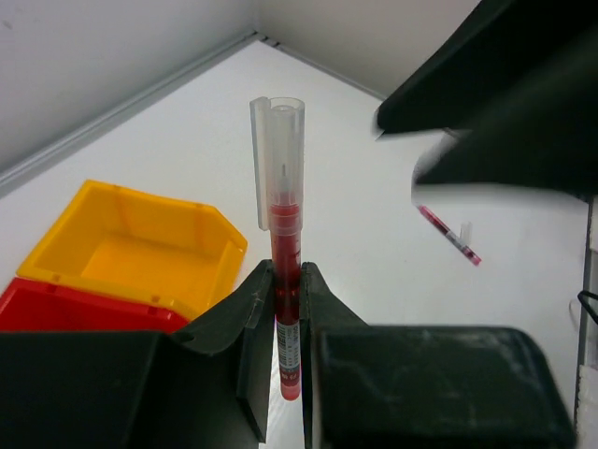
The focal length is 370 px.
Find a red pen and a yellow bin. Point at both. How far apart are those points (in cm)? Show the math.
Red pen: pixel (426, 212), depth ≈ 54.3 cm
Yellow bin: pixel (125, 243), depth ≈ 42.7 cm
Difference in the image plane ≈ 39.5 cm
Depth difference = 54.3 − 42.7 = 11.6 cm
Distance = √(difference in the image plane² + depth difference²) = √(39.5² + 11.6²) = 41.2 cm
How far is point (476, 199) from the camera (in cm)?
57.9
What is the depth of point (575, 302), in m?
0.493
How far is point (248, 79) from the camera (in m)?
0.662
